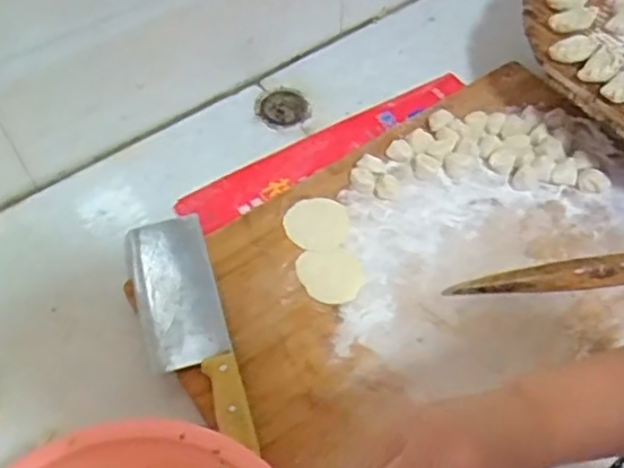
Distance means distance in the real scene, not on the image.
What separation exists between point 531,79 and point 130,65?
19.67 inches

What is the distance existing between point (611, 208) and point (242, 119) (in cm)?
45.1

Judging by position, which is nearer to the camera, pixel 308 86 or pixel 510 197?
pixel 510 197

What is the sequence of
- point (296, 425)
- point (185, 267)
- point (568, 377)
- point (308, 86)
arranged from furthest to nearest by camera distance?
1. point (308, 86)
2. point (185, 267)
3. point (296, 425)
4. point (568, 377)

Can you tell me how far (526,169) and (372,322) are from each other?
10.35 inches

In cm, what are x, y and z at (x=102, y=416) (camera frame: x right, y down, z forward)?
(-20.3, 17.7, 64.0)

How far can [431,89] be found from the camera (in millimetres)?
870

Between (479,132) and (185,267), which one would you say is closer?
(185,267)

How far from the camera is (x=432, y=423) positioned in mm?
325

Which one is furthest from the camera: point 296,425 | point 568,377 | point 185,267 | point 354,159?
point 354,159

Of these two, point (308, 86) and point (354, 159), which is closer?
point (354, 159)

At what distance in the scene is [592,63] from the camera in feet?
2.277

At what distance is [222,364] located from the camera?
0.619 m

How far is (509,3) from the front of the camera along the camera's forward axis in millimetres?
924

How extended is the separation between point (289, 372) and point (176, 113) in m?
0.400

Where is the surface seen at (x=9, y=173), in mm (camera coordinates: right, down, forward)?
(-340, -68, 743)

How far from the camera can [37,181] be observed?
0.773 metres

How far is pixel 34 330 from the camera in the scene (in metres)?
0.677

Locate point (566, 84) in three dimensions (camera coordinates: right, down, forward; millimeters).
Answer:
(273, -160, 708)

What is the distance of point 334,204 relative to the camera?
739 millimetres

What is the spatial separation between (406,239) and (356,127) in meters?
0.185

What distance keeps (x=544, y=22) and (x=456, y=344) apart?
393 millimetres

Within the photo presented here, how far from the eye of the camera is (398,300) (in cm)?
67.1
